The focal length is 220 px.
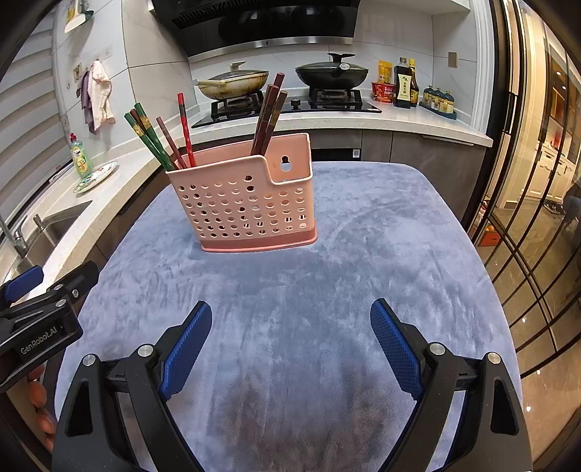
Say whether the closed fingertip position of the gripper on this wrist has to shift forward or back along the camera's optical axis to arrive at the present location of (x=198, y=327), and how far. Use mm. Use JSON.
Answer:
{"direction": "back", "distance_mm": 31}

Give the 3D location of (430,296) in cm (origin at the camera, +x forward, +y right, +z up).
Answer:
(24.1, 17.4, -6.7)

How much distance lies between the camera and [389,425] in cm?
14.6

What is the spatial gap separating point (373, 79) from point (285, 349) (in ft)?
4.554

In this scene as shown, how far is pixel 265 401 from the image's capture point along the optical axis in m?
0.182

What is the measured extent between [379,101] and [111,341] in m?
1.350

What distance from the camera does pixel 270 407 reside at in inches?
6.99

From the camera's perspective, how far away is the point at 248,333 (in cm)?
24.1

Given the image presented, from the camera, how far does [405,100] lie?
81.9cm

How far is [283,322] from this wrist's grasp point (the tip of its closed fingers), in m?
0.129

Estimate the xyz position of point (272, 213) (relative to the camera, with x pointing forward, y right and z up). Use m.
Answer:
(0.295, -0.025, 0.040)

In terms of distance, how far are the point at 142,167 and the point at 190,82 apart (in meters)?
0.849

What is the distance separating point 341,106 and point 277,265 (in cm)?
78.6

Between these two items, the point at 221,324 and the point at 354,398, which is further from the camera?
the point at 221,324

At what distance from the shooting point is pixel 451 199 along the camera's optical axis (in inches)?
34.83

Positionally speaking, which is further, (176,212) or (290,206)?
(176,212)

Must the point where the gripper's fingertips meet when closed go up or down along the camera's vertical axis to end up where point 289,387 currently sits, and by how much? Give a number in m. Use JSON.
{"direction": "down", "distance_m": 0.106}

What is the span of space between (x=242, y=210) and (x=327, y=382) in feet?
0.745

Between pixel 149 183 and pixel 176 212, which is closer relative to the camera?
pixel 176 212

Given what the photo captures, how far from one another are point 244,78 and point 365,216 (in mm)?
767

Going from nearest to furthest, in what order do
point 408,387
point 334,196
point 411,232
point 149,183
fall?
point 408,387 < point 411,232 < point 334,196 < point 149,183

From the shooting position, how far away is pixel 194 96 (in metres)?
1.030

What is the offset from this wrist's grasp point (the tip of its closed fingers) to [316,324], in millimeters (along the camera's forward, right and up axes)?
(111, 26, -53)

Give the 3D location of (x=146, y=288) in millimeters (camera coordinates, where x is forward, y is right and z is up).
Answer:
(298, -230, -71)

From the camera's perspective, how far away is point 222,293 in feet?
0.929

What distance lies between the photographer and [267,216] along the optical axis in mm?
293

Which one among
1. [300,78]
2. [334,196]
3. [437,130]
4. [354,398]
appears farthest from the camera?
[300,78]
